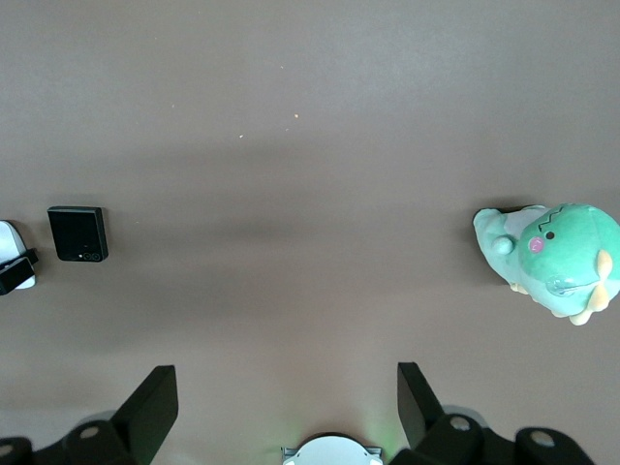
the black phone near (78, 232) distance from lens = 54.9 centimetres
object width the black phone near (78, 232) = 7.7 centimetres
